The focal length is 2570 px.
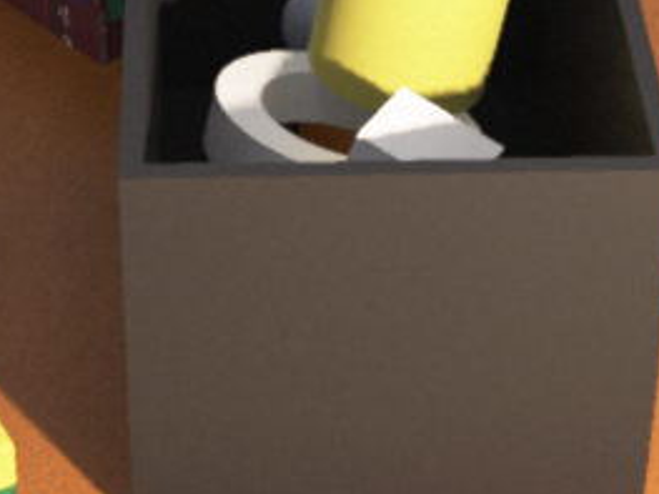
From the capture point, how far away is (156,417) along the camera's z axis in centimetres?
97.4

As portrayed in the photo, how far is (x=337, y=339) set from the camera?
3.129ft

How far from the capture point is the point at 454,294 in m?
0.943

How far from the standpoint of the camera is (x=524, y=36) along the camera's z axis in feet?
4.018

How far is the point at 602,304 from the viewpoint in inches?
37.36

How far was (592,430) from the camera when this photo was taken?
988 millimetres

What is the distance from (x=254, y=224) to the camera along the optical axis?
91.8cm

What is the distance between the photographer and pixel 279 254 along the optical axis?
92.7cm

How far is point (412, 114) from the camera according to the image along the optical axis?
98.0cm
